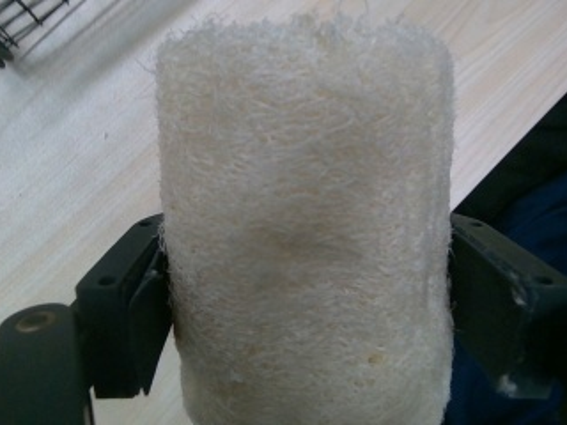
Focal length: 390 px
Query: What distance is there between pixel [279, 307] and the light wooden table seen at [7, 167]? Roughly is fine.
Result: 15cm
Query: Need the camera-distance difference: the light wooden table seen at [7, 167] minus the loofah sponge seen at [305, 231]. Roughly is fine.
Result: 9cm
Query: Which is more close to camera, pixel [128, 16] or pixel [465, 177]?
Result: pixel [128, 16]
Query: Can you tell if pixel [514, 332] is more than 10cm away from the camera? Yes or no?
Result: no
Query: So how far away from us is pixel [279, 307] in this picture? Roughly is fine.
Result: 7cm
